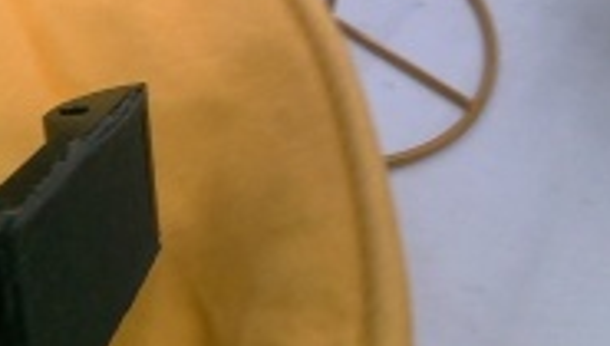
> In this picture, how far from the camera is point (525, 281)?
270 mm.
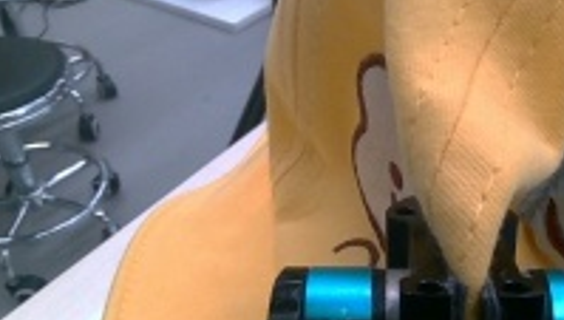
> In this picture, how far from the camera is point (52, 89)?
1210 mm.
